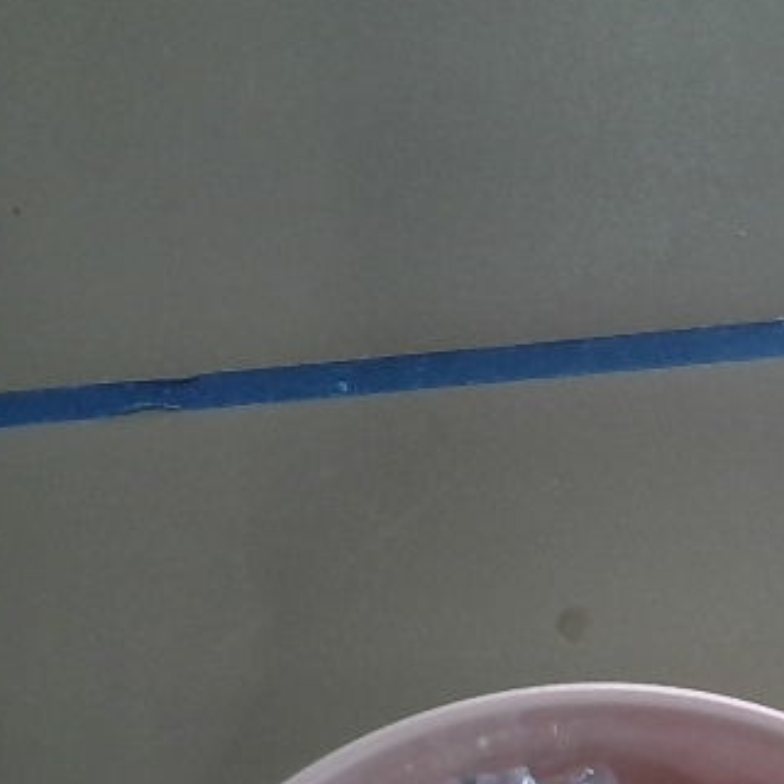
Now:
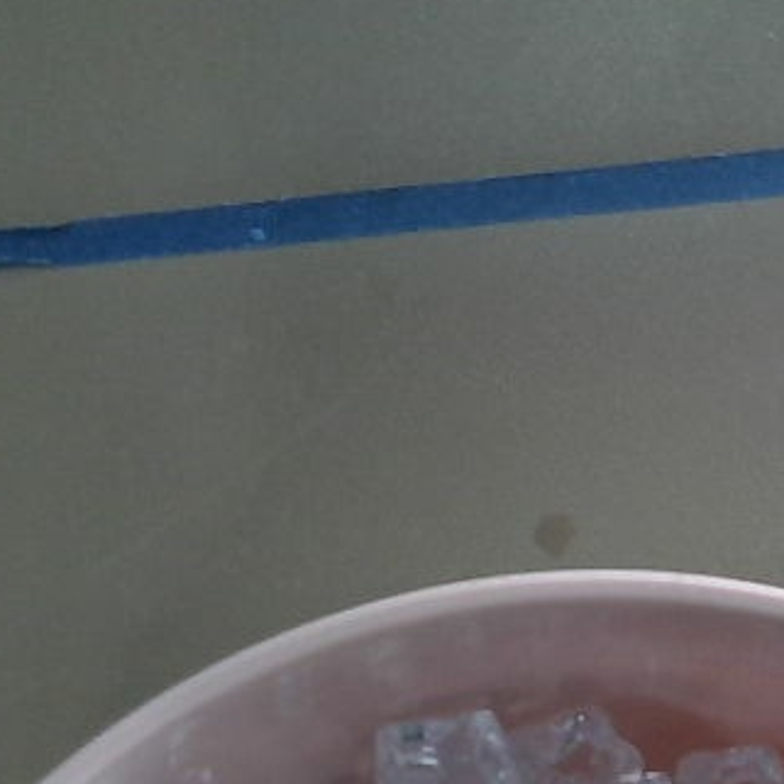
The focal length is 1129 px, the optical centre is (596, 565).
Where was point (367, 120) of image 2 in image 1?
[427, 298]
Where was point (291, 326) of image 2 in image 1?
[368, 459]
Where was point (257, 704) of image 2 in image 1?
[372, 768]
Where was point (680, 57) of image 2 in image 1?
[671, 250]
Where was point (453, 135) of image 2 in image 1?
[494, 310]
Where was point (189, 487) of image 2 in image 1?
[288, 584]
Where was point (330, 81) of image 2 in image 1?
[399, 267]
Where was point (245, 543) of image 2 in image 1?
[332, 628]
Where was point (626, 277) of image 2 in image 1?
[629, 422]
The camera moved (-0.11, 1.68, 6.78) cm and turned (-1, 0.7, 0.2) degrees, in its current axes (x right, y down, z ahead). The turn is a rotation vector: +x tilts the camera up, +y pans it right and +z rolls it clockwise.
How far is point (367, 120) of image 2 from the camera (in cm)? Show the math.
Same point in image 1: (427, 298)
Lens distortion: small
Without the rotation = (427, 298) rotated by (1, -0.7, -0.2) degrees = (411, 277)
Shift in y = 277 − 120 = 157 px
Pixels from centre = 277 − 565 = -288 px
Depth = (focal length × move down − pixels from centre × move ahead) / shift = (1129 × 1.68 − (-288) × 6.78) / 157 = (1896.72 − (-1952.64)) / 157 = 3849.36 / 157 = 24.5 cm
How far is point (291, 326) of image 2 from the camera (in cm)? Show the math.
Same point in image 1: (368, 459)
Lens distortion: small
Without the rotation = (368, 459) rotated by (1, -0.7, -0.2) degrees = (353, 440)
Shift in y = 440 − 326 = 114 px
Pixels from centre = 440 − 565 = -125 px
Depth = (focal length × move down − pixels from centre × move ahead) / shift = (1129 × 1.68 − (-125) × 6.78) / 114 = (1896.72 − (-847.5)) / 114 = 2744.22 / 114 = 24.1 cm
